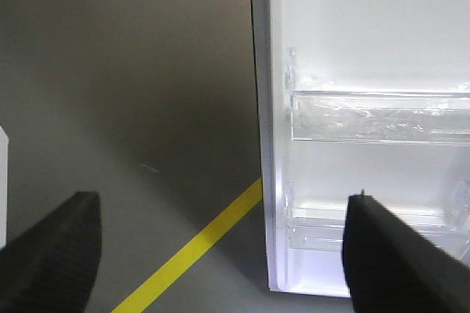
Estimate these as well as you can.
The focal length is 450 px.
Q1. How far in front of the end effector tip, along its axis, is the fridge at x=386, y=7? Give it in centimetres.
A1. 39.6

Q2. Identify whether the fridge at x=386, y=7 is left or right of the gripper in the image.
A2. right

